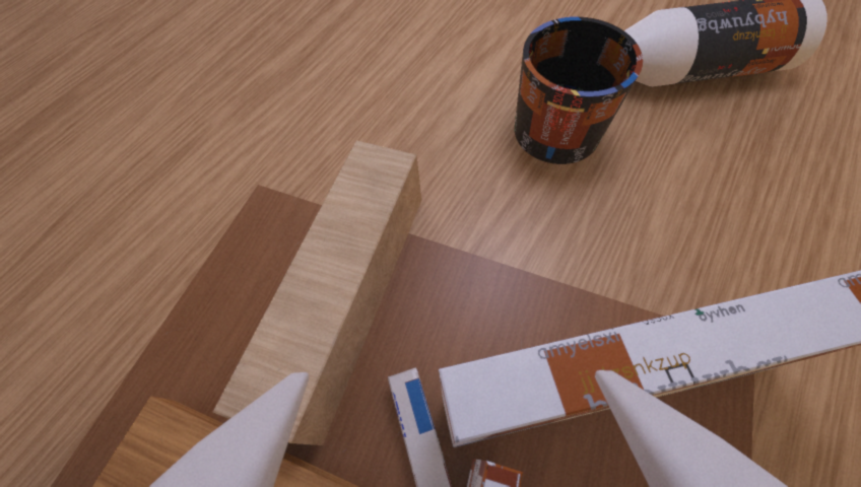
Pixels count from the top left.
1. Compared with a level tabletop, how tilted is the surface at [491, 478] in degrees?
1
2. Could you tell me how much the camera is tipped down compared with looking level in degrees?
63
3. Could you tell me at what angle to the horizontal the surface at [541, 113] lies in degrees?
87
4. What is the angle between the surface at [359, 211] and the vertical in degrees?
90
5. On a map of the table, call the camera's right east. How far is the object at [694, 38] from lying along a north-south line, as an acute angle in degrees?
87
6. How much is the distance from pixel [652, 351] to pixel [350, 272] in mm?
144
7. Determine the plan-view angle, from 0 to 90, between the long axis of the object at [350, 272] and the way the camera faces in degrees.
23
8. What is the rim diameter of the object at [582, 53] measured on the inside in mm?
68
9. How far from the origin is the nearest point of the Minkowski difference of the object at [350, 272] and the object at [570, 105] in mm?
88
